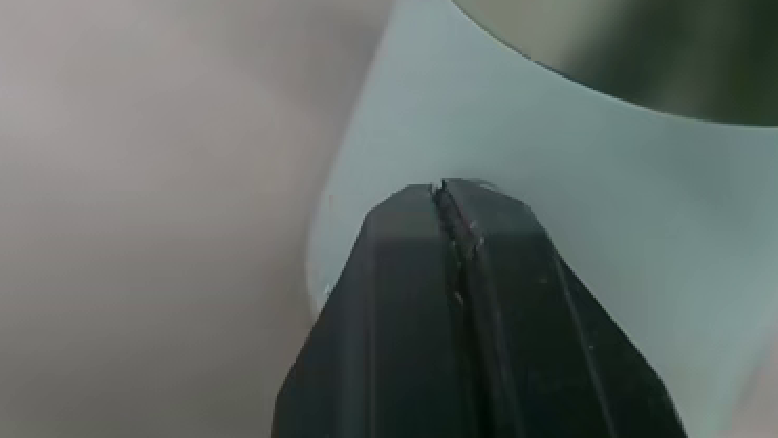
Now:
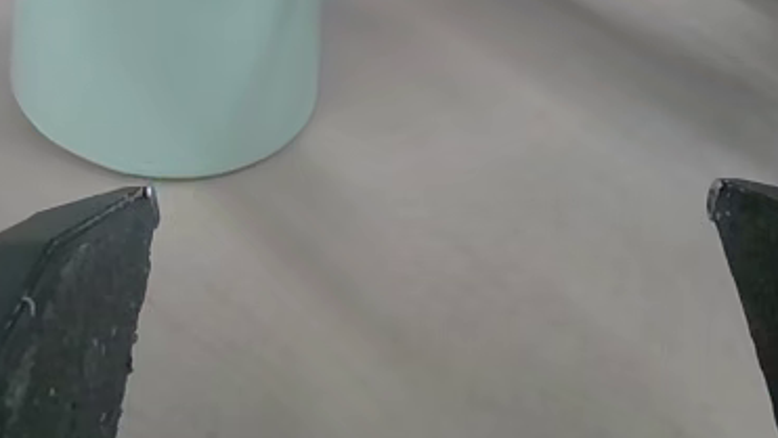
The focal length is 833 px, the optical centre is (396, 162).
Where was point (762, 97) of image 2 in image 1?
hidden
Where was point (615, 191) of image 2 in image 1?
hidden
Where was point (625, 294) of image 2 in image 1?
hidden
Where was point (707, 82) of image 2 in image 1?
hidden
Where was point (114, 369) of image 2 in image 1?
on the gripper
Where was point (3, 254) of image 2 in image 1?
on the gripper
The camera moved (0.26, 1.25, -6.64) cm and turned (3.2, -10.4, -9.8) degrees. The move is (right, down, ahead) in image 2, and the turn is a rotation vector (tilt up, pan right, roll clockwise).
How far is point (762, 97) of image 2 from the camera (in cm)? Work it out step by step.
In image 1: hidden, so can't triangulate
Estimated depth ~ 29.7 cm
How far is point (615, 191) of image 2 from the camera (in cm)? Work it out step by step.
In image 1: hidden, so can't triangulate
Estimated depth ~ 23.5 cm
